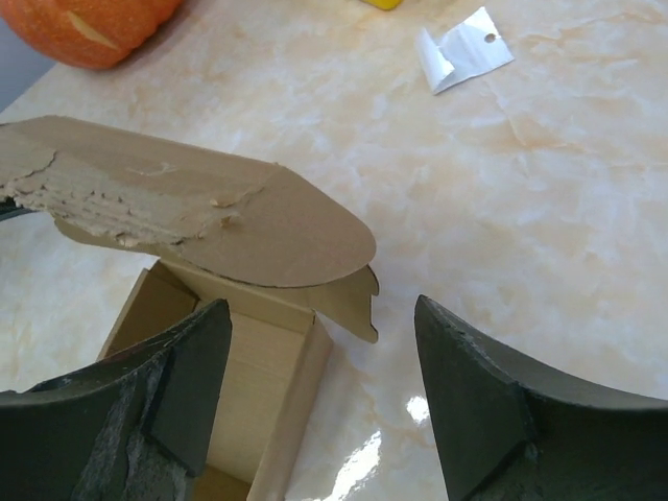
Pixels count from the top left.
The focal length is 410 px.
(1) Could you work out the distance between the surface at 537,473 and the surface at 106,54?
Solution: They're about 55.1cm apart.
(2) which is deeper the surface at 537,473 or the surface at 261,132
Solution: The surface at 261,132 is farther.
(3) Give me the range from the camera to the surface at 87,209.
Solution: It's roughly 13.3cm from the lens.
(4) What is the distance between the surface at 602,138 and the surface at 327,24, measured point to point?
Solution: I get 27.4cm.
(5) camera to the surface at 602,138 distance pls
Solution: Approximately 26.4cm.
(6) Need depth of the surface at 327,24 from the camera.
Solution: The camera is 40.2cm from the surface at 327,24.
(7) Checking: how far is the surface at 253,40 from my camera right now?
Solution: Roughly 43.2cm from the viewpoint.
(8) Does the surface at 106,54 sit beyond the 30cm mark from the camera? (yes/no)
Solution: Yes.
